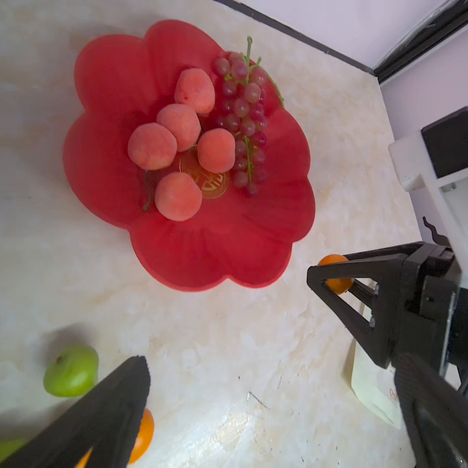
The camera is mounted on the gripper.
From the camera's view, would pushing the orange at pixel column 340, row 285 on its right side make it slide toward the gold emblem? yes
From the camera's view, which way should the orange at pixel column 340, row 285 be slid if it is meant to get closer to the gold emblem sideways: left or right? left
